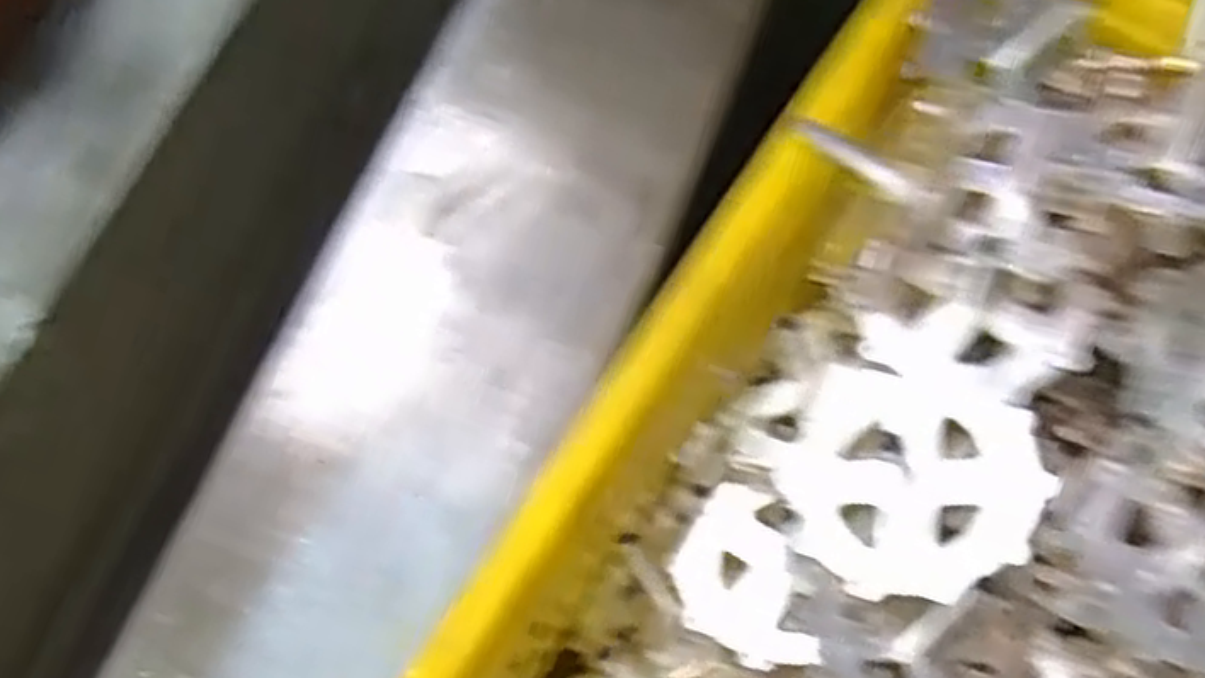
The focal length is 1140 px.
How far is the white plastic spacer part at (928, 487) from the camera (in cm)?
65.0
